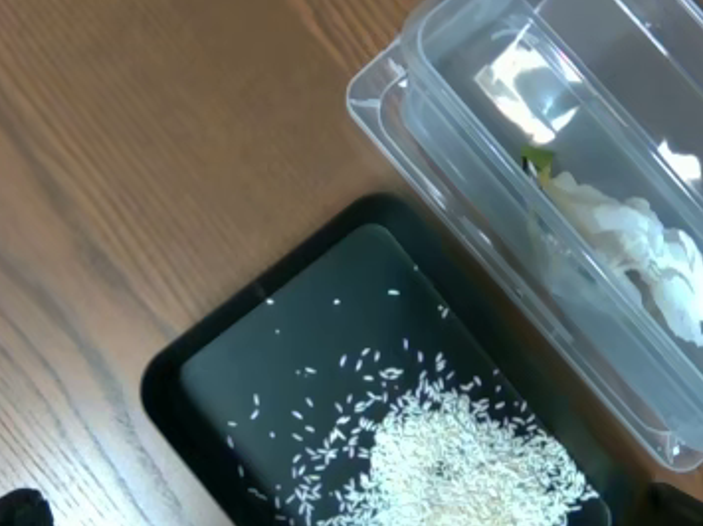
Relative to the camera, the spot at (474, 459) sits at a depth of 392 mm.
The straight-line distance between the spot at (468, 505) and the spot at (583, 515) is 74 mm.
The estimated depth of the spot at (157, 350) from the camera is 382 mm.
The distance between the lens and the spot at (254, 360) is 385 mm.
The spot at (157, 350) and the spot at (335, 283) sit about 115 mm from each other.
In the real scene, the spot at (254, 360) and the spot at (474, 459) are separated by 148 mm, point to point.
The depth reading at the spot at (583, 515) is 396 mm.
